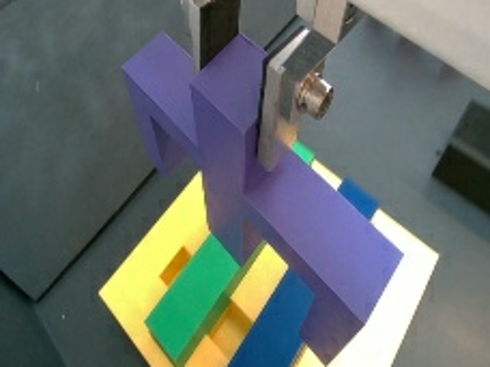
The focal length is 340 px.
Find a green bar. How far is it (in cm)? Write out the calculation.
Position in the image: (203, 292)
Opposite edges: (172, 284), (218, 319)
Span in pixels = √((218 - 172)² + (319 - 284)²) = 58 px
Real span ≈ 4.8 cm
Depth = focal length · real span / span in pixels = 340 · 4.8 / 58 = 28.1 cm
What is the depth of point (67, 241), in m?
0.388
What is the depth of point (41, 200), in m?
0.373
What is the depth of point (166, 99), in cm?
18.7
